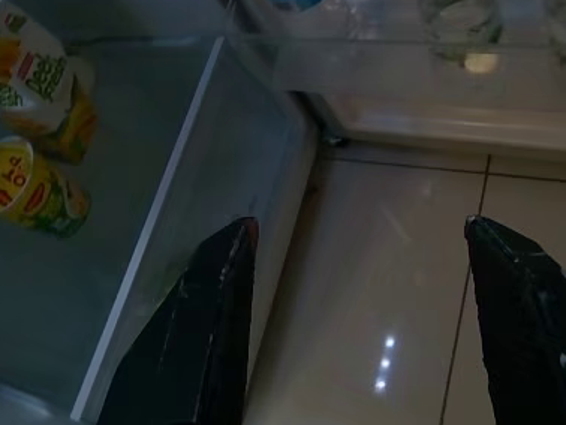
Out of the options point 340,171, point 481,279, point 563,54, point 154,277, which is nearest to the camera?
point 481,279

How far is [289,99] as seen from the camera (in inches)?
32.14

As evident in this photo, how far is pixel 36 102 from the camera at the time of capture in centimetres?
57.0

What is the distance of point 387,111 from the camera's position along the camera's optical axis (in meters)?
0.824

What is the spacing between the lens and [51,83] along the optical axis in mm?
578

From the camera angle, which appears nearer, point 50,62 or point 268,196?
point 50,62

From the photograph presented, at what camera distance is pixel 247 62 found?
0.725 m

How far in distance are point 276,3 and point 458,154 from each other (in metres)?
0.440

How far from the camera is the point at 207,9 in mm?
646

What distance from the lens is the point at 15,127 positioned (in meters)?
0.600

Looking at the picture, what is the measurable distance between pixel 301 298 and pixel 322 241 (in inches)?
3.43

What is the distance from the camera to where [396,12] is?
54.3cm

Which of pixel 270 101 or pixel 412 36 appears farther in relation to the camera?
pixel 270 101

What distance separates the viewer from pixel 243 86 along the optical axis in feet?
2.395

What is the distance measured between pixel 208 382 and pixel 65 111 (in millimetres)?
590

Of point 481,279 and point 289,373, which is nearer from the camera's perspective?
point 481,279

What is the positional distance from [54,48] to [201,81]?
0.153 m

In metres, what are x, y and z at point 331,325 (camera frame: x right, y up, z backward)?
(0.067, -0.155, -0.833)

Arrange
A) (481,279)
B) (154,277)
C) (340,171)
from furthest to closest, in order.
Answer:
1. (340,171)
2. (154,277)
3. (481,279)

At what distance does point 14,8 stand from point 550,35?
46.0cm

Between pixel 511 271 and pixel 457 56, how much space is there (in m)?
0.438

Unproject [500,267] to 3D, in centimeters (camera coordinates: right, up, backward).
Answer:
(3.4, -0.9, -9.2)

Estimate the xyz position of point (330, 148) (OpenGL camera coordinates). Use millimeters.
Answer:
(73, 99, -918)
